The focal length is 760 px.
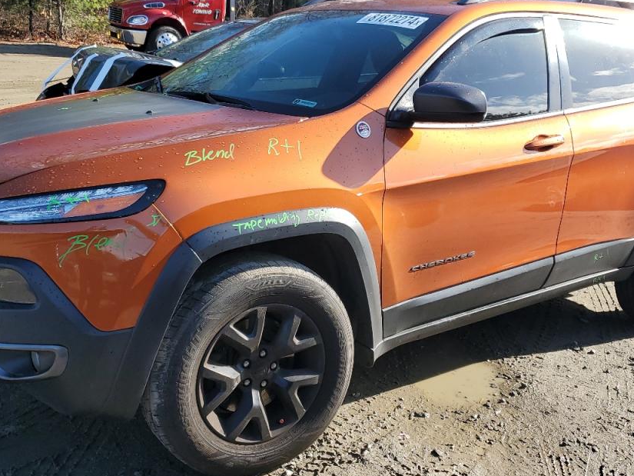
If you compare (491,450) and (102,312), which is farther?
(491,450)

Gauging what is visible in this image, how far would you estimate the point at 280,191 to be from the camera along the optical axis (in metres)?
2.76

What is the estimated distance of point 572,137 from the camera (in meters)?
3.70

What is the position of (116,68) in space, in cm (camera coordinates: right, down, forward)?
(-180, -153, 679)

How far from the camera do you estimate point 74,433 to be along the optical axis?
10.4ft

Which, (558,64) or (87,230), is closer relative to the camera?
(87,230)

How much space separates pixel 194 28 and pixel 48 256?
17.9m

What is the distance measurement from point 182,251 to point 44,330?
50 centimetres

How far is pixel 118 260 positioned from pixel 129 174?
0.30 metres

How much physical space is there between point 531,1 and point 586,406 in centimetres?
204

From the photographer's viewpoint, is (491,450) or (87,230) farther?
(491,450)

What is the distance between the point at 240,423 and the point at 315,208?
0.84m

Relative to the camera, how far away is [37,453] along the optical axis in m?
3.02

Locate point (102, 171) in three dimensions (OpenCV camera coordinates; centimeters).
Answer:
(-72, -23, 256)

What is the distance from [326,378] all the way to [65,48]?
2016 cm

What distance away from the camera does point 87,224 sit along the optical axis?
2.44 metres

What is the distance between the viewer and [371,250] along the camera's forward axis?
3.01m

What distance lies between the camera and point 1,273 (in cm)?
244

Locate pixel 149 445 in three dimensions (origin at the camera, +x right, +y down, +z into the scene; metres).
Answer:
(-0.69, 0.85, 3.14)

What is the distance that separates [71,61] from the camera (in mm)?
8736

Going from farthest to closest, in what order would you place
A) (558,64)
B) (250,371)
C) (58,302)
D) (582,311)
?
1. (582,311)
2. (558,64)
3. (250,371)
4. (58,302)

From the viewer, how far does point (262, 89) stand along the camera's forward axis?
3409 mm

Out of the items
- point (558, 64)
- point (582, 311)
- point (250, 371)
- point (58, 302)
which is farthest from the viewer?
point (582, 311)
